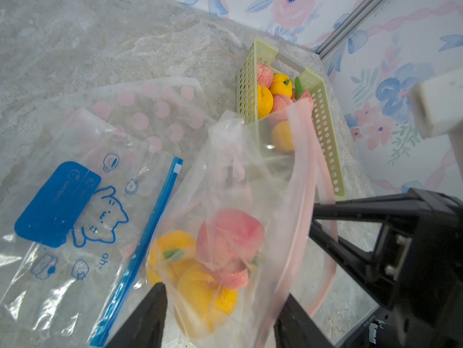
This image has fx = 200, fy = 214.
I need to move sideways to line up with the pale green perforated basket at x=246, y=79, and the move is 5.4 centimeters to the right.
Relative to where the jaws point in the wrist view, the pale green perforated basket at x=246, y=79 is 7.5 centimeters up.
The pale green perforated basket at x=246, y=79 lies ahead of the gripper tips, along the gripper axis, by 38.1 centimeters.
